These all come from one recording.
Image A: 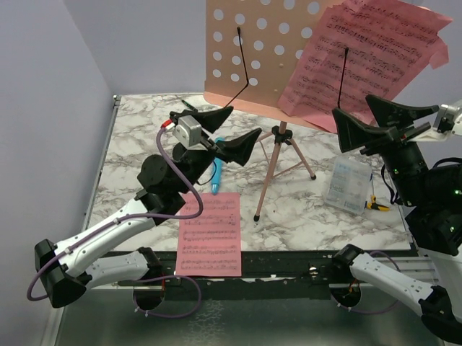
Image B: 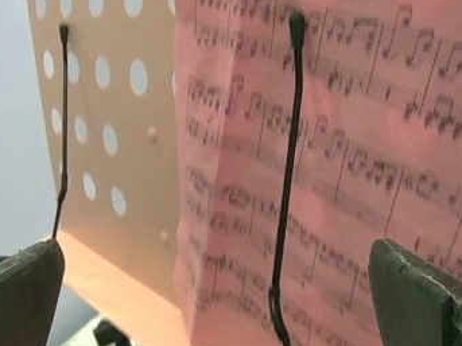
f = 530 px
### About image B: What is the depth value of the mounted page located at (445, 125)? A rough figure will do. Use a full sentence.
In camera coordinates, the mounted page located at (445, 125) has a depth of 160 millimeters.

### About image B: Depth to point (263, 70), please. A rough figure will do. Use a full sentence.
Along the camera's viewing axis, point (263, 70) is 215 millimeters out.

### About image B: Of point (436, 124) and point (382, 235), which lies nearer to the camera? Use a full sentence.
Looking at point (436, 124) and point (382, 235), what sits nearer the lens is point (436, 124).

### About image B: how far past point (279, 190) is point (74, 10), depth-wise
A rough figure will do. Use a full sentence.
The difference in camera distance, point (74, 10) minus point (279, 190), is 115 millimeters.

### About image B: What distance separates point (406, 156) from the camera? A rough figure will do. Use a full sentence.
Seen from the camera, point (406, 156) lies at a depth of 174 millimeters.

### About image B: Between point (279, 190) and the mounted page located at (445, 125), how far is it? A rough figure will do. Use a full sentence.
Point (279, 190) lies at a distance from the mounted page located at (445, 125) of about 81 millimeters.

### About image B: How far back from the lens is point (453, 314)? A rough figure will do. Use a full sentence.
The z-distance from the camera to point (453, 314) is 93 millimeters.

